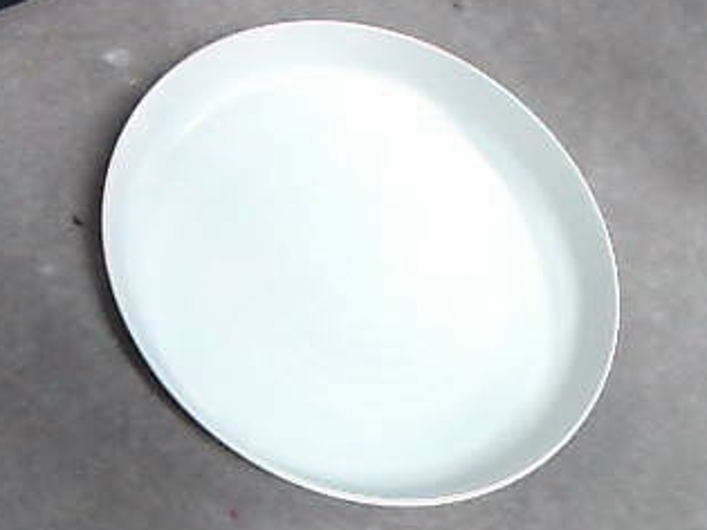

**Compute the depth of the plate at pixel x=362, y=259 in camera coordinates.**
about 15 inches

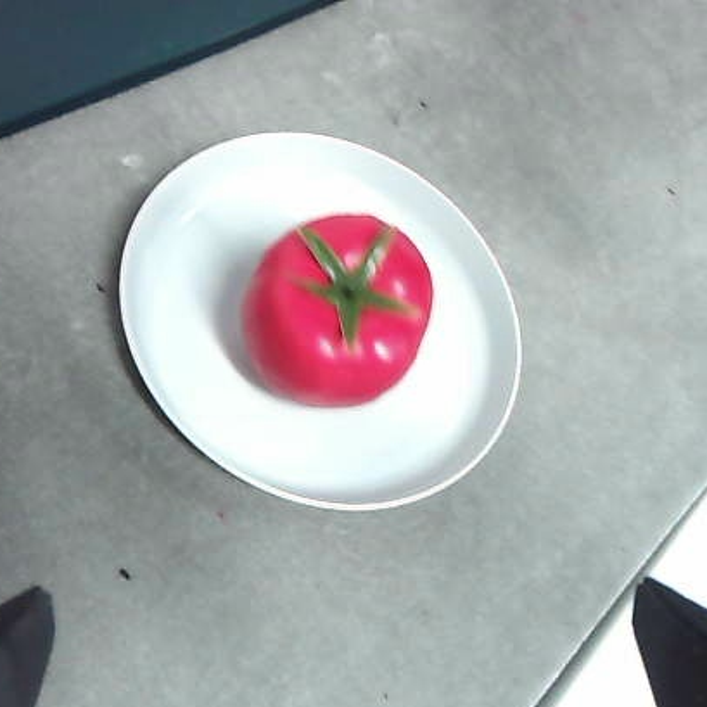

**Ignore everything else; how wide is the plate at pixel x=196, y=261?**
about 7 inches

